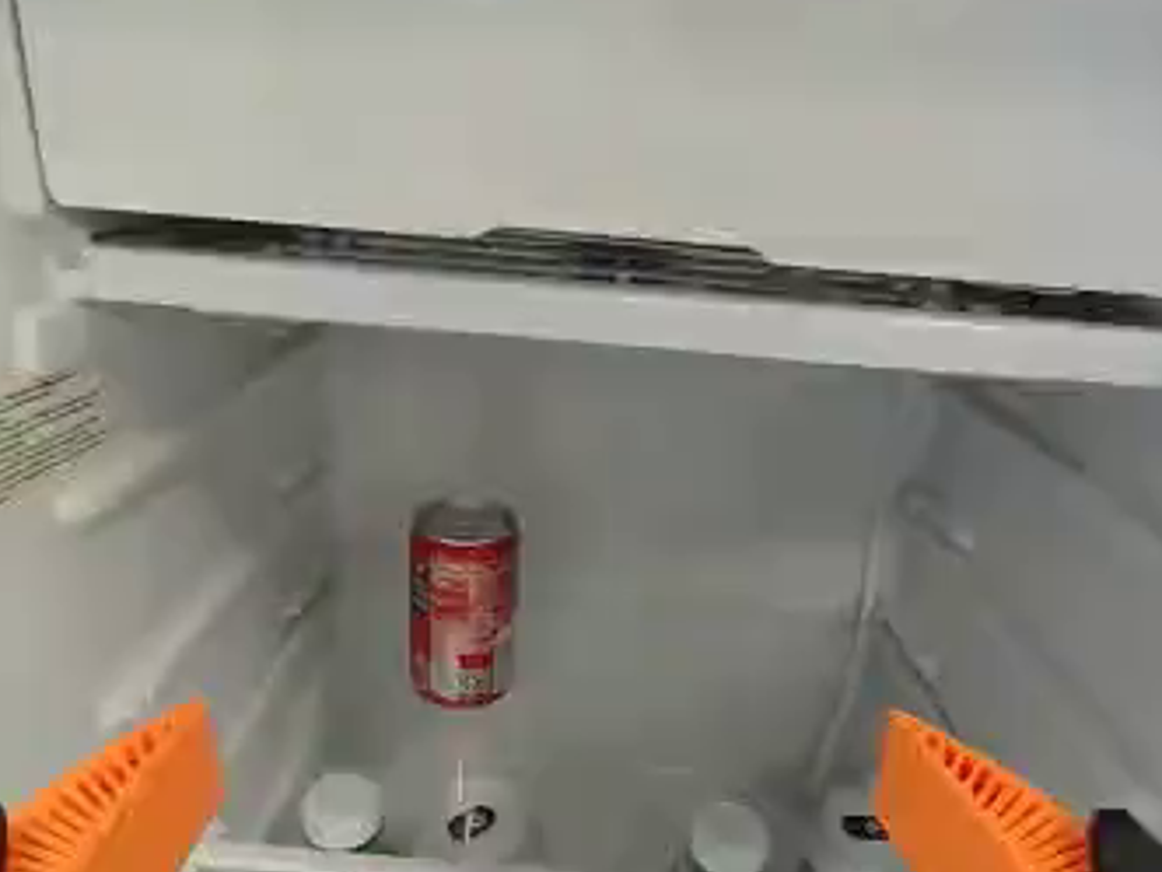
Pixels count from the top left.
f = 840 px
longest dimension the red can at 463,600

11.2cm

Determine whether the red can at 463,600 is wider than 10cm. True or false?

False

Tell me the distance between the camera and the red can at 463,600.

42.8cm

